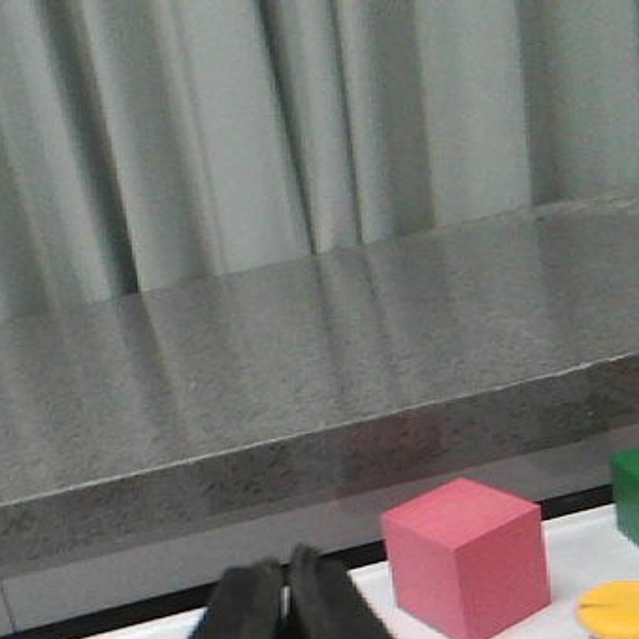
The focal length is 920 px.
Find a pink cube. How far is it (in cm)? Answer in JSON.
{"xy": [466, 541], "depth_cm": 46.0}
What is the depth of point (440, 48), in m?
1.134
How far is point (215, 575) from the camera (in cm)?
56.9
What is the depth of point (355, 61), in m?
1.086
